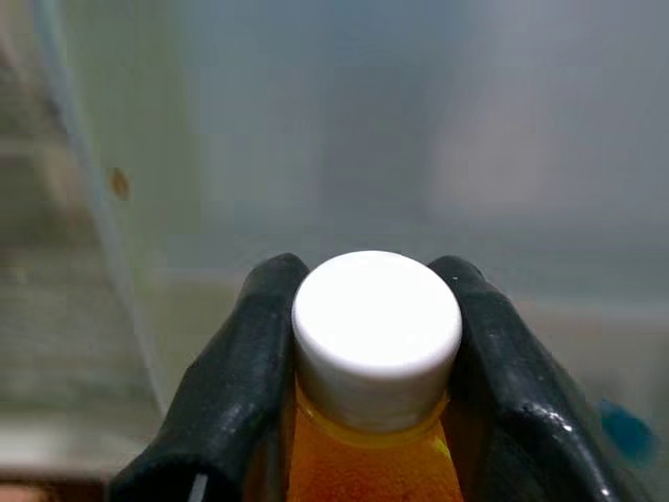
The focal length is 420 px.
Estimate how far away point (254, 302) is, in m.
0.07
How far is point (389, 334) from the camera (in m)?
0.07
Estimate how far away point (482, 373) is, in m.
0.06
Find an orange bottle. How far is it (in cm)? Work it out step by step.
Location: (377, 323)
Endpoints: (298, 376), (446, 376)
Size in the image = 446 − 298 = 148 px
Physical size ≈ 2.4 cm
Depth = focal length × physical size / size in the image = 420 × 2.4 / 148 = 6.8 cm
